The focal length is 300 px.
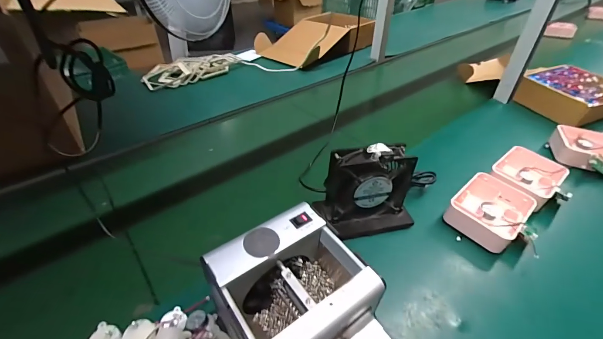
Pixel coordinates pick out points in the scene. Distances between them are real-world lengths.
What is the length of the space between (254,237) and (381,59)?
958 millimetres

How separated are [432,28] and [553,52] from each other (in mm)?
603

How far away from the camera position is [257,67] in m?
0.996

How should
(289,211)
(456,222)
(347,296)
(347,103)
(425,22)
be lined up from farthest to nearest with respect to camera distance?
(425,22), (347,103), (456,222), (289,211), (347,296)

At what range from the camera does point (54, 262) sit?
0.490 m

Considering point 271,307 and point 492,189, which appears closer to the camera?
point 271,307

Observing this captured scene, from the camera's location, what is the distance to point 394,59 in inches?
42.02

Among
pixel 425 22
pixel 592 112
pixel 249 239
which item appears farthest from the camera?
pixel 425 22

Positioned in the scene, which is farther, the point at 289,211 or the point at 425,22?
the point at 425,22

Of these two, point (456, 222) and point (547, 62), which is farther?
point (547, 62)

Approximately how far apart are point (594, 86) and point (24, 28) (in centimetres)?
123.9

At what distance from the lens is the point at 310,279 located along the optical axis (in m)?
0.338

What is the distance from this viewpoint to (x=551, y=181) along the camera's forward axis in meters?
0.552

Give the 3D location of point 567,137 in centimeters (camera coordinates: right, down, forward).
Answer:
(56.4, -6.8, 63.2)

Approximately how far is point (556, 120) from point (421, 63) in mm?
477

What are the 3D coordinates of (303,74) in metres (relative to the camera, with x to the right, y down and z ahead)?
(0.008, -0.308, 0.968)

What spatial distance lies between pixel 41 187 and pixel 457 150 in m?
0.913

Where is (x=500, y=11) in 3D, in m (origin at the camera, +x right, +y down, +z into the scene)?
(1.211, -0.959, 1.808)

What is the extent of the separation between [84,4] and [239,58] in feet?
1.830

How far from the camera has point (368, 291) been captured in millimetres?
263

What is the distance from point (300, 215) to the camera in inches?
12.60

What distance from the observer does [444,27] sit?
169.0cm

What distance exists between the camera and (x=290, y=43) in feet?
3.724
